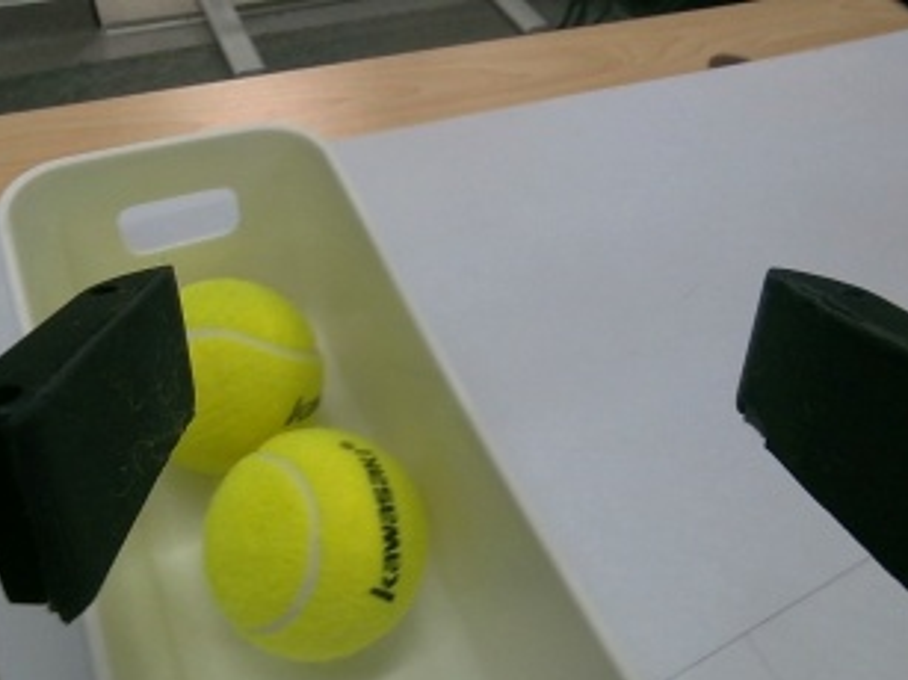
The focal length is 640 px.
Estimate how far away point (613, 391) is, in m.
0.284
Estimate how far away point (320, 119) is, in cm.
40.4
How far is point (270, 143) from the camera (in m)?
0.218
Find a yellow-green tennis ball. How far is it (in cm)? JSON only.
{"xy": [314, 524], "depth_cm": 17.3}
